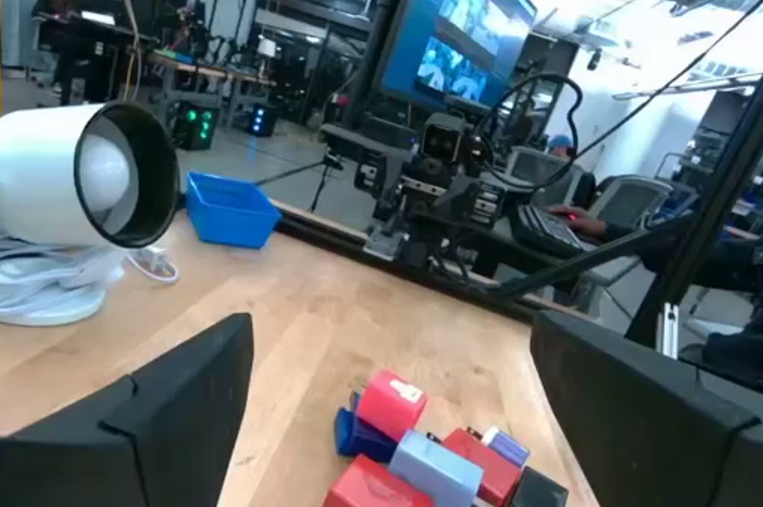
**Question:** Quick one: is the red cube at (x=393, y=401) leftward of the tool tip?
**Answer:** No.

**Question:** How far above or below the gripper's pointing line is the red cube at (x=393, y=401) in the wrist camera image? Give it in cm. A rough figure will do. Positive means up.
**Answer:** -16

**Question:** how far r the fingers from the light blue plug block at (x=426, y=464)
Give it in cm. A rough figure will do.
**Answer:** 23

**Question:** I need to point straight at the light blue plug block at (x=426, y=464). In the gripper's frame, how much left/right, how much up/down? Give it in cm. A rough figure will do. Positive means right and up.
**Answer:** (4, -18)

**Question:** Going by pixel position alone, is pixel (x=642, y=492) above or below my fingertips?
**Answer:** Below.

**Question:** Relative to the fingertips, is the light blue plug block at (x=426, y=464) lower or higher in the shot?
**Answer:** Lower.

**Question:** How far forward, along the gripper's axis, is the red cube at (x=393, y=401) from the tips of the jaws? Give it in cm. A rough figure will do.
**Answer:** 18

